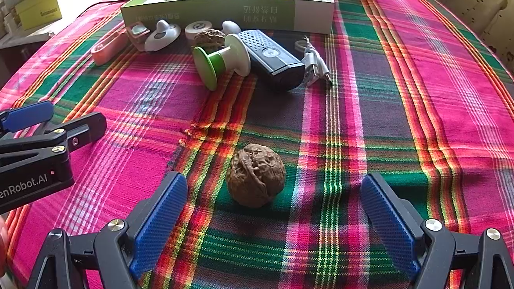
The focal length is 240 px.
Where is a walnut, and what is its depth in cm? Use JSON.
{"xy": [257, 175], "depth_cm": 9.8}
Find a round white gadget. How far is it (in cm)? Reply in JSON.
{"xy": [166, 34], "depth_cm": 20.0}
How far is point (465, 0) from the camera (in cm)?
49.1
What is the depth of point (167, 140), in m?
0.14
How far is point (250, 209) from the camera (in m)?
0.11
